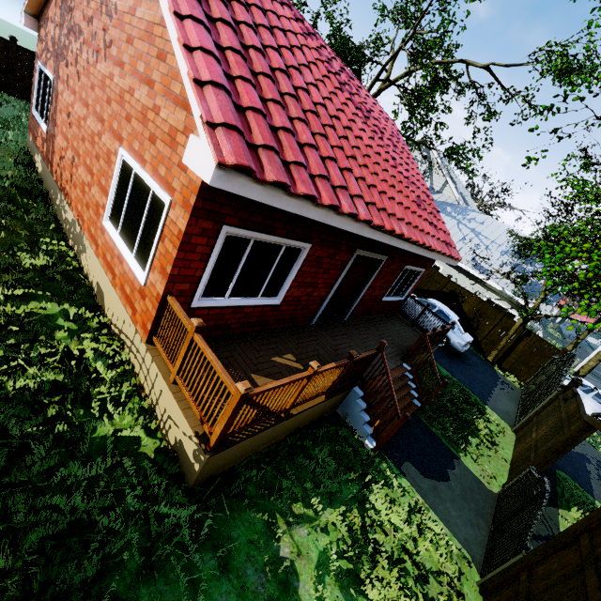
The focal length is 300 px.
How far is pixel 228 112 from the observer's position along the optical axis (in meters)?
3.12

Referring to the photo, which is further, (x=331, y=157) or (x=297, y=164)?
(x=331, y=157)

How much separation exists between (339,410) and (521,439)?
262 inches

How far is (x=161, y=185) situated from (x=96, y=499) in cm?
388

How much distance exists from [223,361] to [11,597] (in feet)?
10.2

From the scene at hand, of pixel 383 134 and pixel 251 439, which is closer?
pixel 251 439

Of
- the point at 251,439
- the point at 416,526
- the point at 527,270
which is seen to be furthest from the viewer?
the point at 527,270

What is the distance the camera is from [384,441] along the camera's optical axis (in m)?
5.89

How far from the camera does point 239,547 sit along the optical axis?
3.58 m

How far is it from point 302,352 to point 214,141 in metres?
4.48

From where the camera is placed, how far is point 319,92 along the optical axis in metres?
6.14

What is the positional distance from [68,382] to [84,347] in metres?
0.70

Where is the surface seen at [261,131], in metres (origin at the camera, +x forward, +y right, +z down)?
(3.51, -0.46, -1.97)

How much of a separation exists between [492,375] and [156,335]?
1519cm

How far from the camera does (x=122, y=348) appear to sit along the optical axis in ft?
16.6

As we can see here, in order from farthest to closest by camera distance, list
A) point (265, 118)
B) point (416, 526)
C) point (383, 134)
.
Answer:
point (383, 134) > point (416, 526) > point (265, 118)

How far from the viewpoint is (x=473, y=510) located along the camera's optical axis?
618cm

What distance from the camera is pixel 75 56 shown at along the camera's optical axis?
21.0 feet

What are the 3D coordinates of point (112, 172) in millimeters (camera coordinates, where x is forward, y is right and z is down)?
(5234, -3280, -2233)

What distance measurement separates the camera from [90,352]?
457cm

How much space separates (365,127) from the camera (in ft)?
25.5

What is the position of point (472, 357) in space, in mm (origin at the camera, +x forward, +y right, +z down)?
(15023, 8615, 2840)

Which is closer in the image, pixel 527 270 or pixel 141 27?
pixel 141 27
